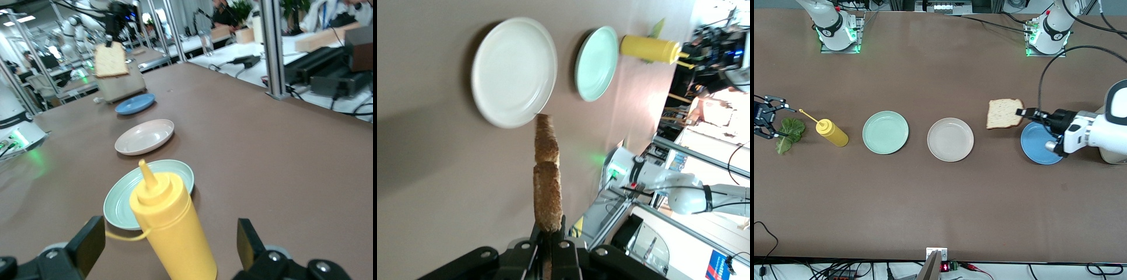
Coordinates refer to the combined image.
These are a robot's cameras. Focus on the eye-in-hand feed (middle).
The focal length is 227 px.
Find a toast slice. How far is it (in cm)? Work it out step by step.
Position in the image: (547, 179)
Opposite edges: (533, 174), (560, 172)
Size in pixels = sqrt((560 - 533)^2 + (174 - 172)^2) = 27 px
True size: about 1.7 cm
Depth = focal length * true size / size in pixels = 227 * 1.7 / 27 = 14.3 cm
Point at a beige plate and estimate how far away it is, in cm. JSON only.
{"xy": [514, 71], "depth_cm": 43.6}
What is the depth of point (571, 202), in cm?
91.0
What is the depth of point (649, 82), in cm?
112.8
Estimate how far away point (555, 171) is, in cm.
14.1
